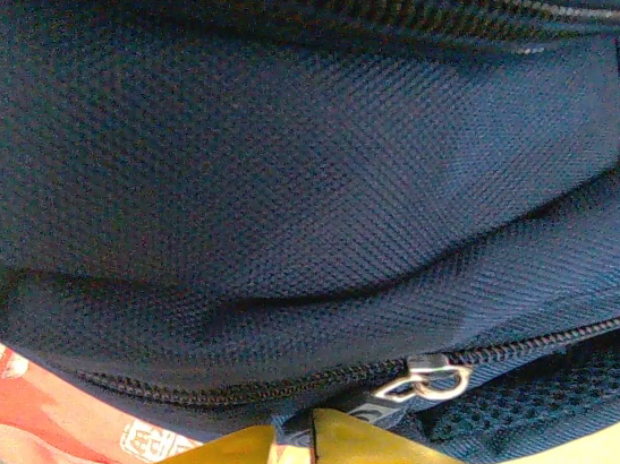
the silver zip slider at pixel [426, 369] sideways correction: 2.7 cm to the right
